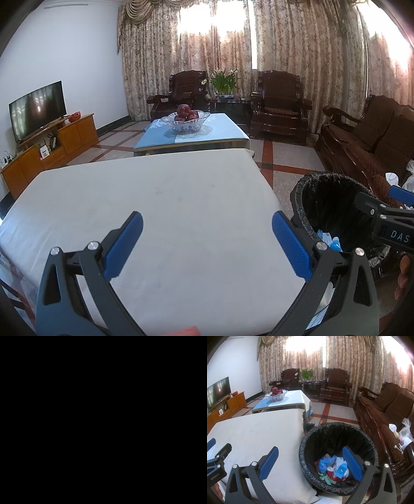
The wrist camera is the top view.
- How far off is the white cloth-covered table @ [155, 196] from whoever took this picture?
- 0.42 meters
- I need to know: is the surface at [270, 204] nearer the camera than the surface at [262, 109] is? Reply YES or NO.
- YES
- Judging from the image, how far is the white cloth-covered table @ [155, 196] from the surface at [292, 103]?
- 2.54 meters
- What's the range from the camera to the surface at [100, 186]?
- 0.46 meters
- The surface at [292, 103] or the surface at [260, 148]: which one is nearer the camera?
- the surface at [260, 148]
